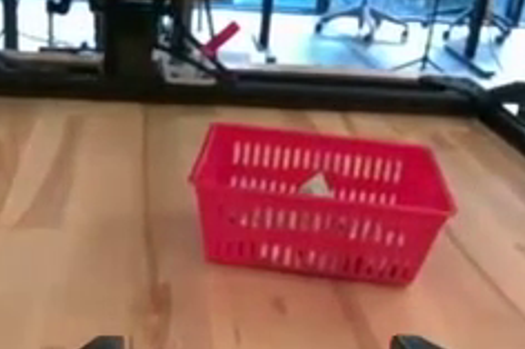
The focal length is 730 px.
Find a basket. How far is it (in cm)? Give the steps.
Location: (354, 234)
Edge pixels: (196, 191), (446, 219)
Size in pixels = √((446 - 196)² + (219 - 191)²) = 252 px
True size ≈ 13.9 cm
Distance = focal length × true size / size in pixels = 730 × 13.9 / 252 = 40.3 cm
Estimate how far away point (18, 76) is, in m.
0.718
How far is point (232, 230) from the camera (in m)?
0.425
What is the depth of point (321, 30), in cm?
443.8
